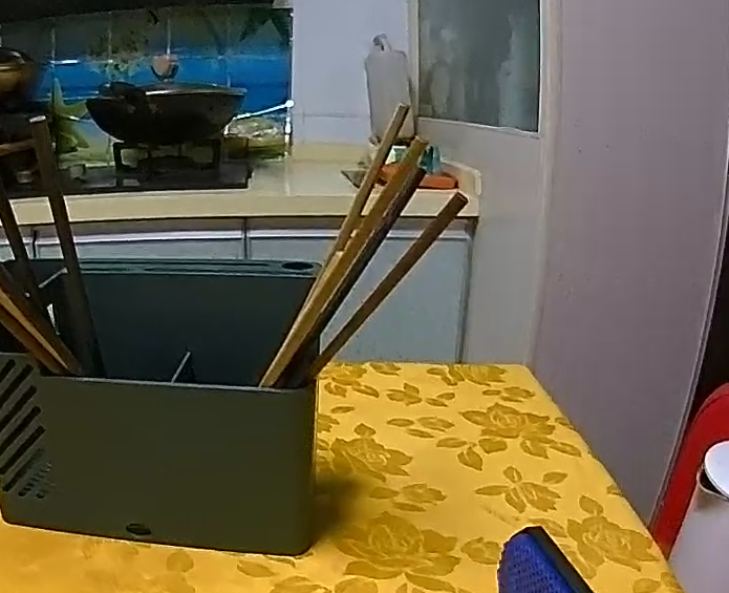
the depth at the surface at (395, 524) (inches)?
16.0in
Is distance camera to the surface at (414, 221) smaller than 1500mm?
yes
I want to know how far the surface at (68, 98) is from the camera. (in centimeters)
142.9cm
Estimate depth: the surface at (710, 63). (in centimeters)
79.6cm
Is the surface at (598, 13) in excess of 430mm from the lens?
yes
